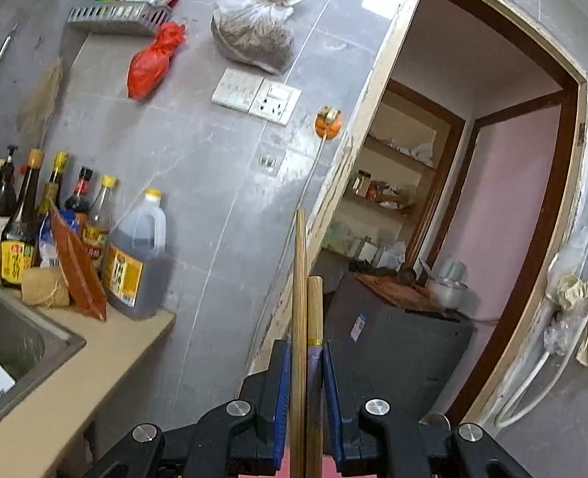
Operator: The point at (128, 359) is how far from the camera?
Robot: 0.417 metres
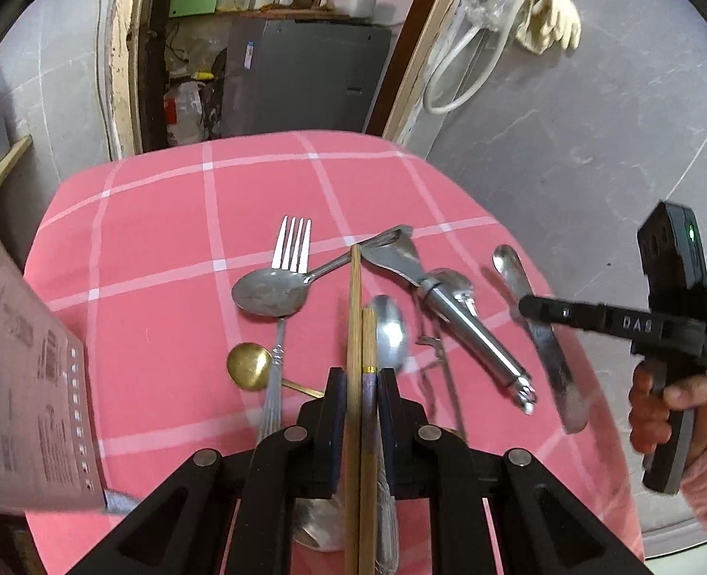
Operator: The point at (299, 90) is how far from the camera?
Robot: 0.846 metres
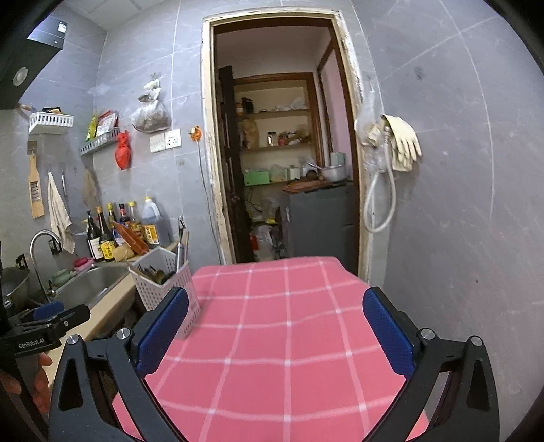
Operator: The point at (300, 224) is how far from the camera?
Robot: 1.336 metres
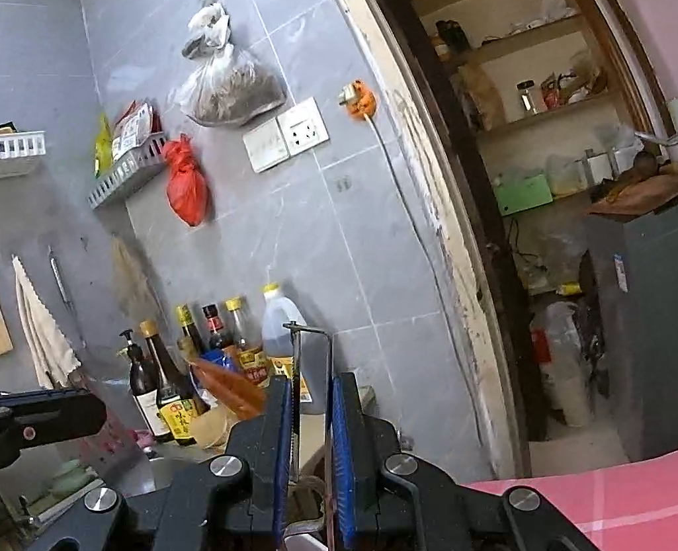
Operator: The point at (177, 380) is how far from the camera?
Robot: 0.747 metres
